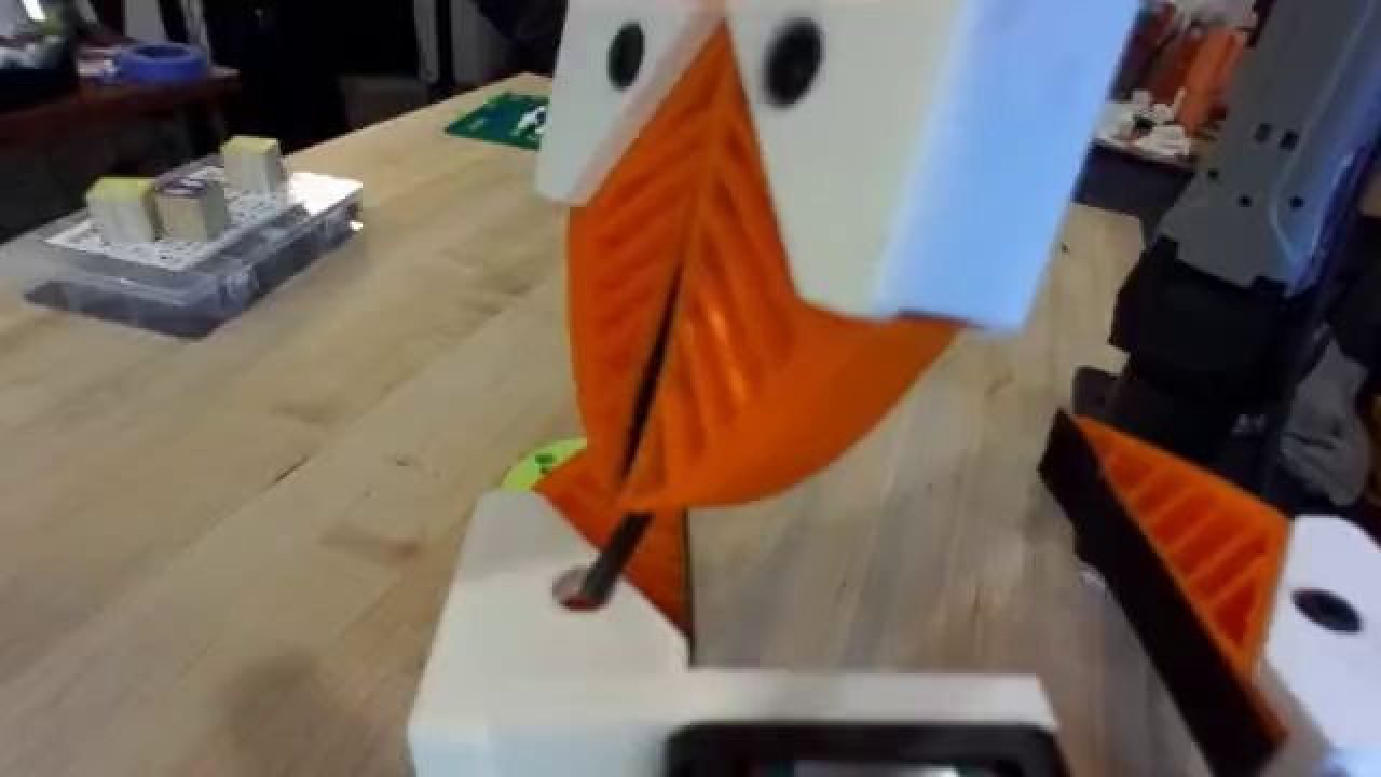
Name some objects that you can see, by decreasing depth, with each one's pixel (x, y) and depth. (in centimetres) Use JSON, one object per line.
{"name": "blue tape roll", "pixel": [160, 63], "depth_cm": 115.3}
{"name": "green circuit board", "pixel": [512, 119], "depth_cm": 89.1}
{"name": "small wooden block", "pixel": [251, 165], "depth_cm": 56.1}
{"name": "small wooden block", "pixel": [190, 210], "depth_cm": 48.7}
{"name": "small wooden block", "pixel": [121, 208], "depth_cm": 47.5}
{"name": "clear plastic box", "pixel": [173, 288], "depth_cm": 47.0}
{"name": "yellow-green round object", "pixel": [534, 467], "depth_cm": 38.9}

